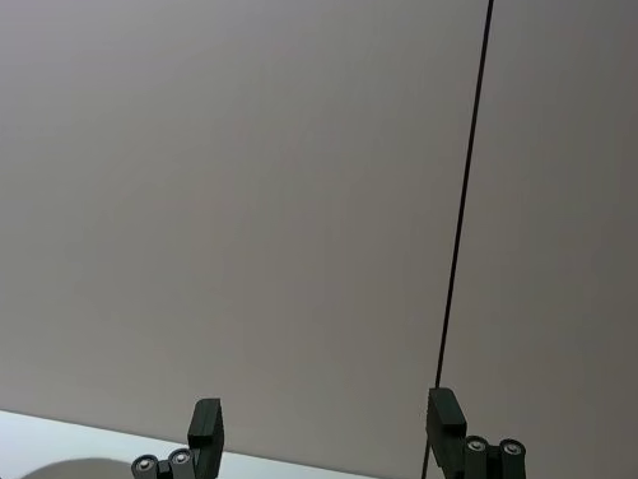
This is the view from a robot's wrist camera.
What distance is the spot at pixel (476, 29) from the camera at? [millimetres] It's roughly 417 mm from the lens.
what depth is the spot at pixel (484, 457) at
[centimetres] Roughly 13.9 cm from the viewpoint.
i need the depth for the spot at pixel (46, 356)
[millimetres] Its depth is about 546 mm.
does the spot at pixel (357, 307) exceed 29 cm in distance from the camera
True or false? true
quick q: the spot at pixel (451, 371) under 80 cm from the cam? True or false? true
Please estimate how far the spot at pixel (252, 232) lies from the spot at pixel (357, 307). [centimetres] 12.4 cm or so.
